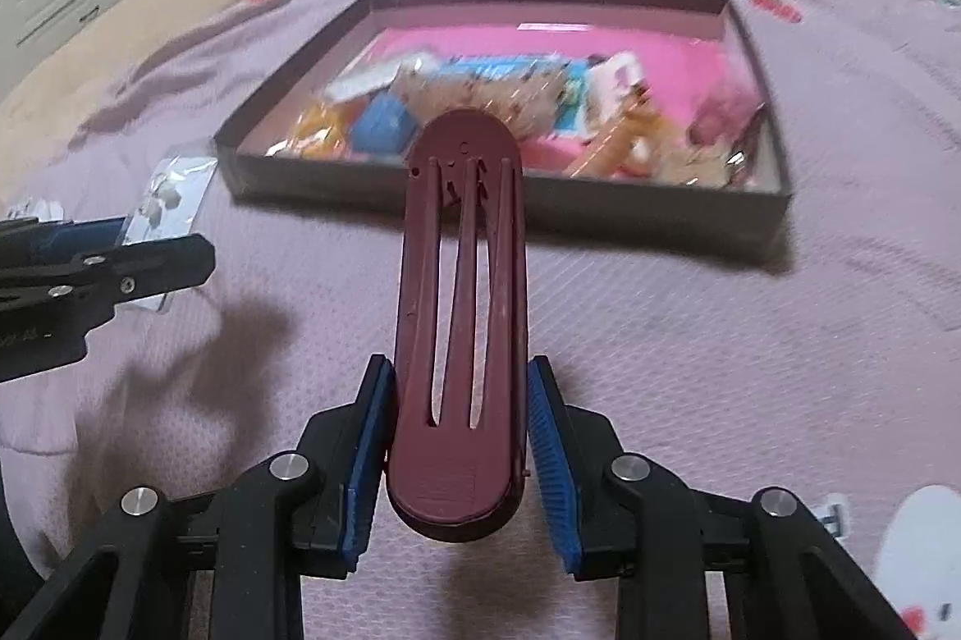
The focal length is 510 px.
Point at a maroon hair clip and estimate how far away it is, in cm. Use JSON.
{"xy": [455, 476], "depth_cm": 9.1}
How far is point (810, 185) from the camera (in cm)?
21.3
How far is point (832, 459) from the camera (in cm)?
13.3
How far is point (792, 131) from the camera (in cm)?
24.0
